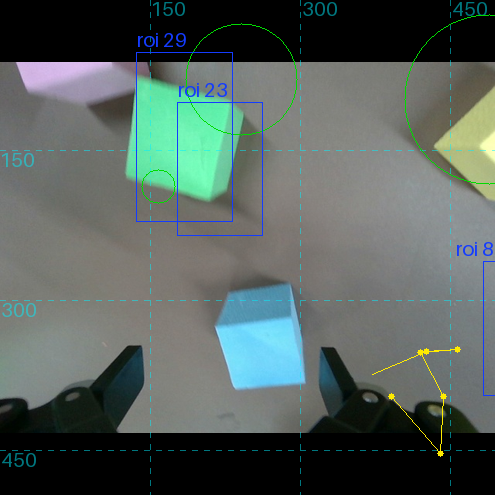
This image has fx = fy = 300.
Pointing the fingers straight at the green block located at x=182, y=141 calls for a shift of 0.032m to the left and 0.128m up.
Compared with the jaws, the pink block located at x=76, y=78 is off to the left.
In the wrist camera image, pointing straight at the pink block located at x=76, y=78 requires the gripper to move up.
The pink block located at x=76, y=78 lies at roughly 0.186m from the camera.
